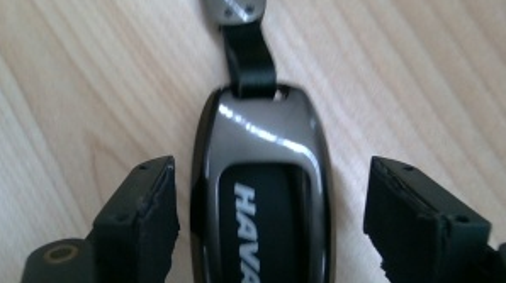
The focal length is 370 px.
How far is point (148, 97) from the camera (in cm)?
11.9
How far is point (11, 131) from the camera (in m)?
0.117
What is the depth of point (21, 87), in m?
0.118
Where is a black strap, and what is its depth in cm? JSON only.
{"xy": [252, 70], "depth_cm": 10.4}
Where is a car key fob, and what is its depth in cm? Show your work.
Location: (262, 229)
Edge pixels: (191, 224), (331, 224)
Size in the image = 331 − 191 = 140 px
Real size ≈ 4.0 cm
Depth = focal length × real size ÷ size in the image = 370 × 4.0 ÷ 140 = 10.6 cm
